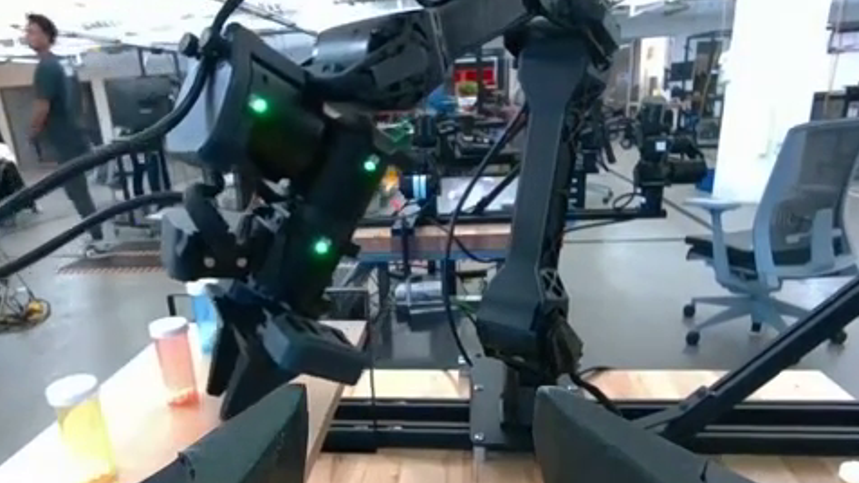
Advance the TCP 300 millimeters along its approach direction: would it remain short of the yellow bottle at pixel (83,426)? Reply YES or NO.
NO.
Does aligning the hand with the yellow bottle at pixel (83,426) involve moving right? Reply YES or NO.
NO.
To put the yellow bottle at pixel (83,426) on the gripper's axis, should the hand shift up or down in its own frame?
Down.
